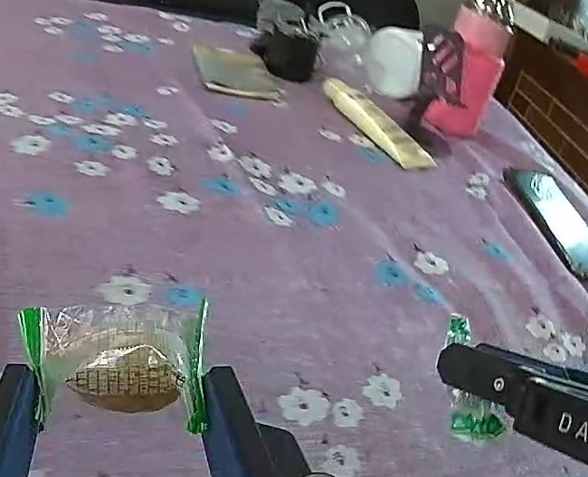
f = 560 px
Tell me how far it is between point (206, 388) and point (317, 331). I need it in centimetres. Reply in plain English. I'd say 20.1 cm.
What is the depth value of point (87, 142)? I need it in centimetres. Reply in plain English. It's roughly 38.0 cm from the lens.
I need to know which is nearer the camera, point (396, 151) or point (206, 388). Reply in plain English. Point (206, 388) is nearer the lens.
Under 22 cm from the camera, point (346, 315)? (yes/no) no
